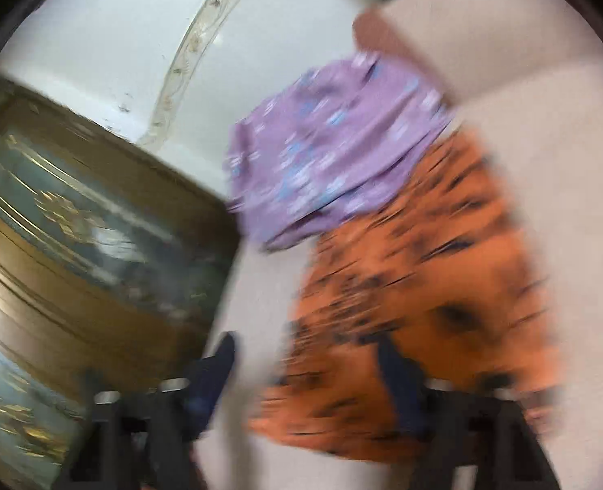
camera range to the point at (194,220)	99 centimeters
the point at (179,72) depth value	66 centimeters
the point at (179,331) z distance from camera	81 centimeters
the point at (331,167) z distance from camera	36 centimeters
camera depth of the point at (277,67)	62 centimeters
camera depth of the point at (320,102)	42 centimeters
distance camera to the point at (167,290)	83 centimeters
